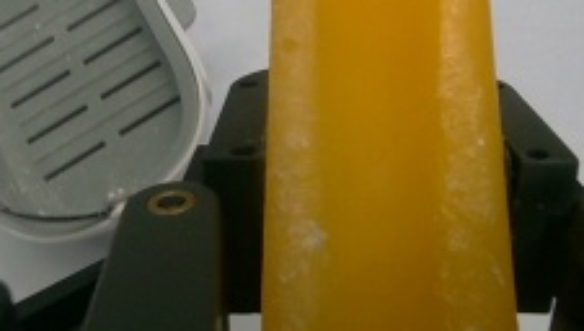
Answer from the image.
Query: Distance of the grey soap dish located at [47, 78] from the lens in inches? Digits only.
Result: 8.5
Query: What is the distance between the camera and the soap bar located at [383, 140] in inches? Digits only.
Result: 2.9
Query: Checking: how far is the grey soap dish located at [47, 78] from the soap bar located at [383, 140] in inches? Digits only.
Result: 7.1
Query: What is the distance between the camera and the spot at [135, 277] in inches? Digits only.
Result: 2.6
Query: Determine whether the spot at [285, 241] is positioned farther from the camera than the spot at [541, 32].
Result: no
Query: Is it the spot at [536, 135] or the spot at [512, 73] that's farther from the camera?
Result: spot at [512, 73]
